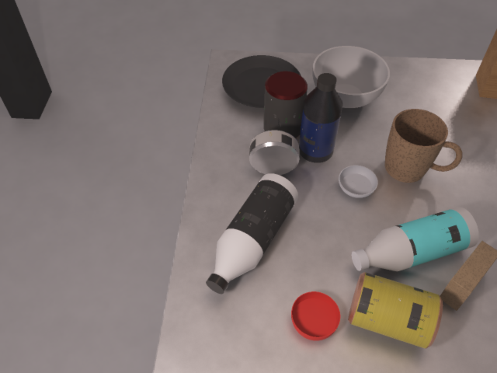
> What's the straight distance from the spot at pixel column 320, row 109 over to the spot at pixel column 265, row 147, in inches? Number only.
4.2
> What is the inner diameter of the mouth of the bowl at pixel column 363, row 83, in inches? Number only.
5.5
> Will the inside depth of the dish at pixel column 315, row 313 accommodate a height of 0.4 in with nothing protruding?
yes
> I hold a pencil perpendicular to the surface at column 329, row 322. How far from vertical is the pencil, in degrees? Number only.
0
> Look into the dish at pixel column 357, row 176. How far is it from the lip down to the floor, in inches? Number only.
0.6
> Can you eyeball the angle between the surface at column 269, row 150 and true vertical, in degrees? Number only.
0
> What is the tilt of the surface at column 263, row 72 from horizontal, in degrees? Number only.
0
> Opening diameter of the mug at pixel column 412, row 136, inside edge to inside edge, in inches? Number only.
3.2
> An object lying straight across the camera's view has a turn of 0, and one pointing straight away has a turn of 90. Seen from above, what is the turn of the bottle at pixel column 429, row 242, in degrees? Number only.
19
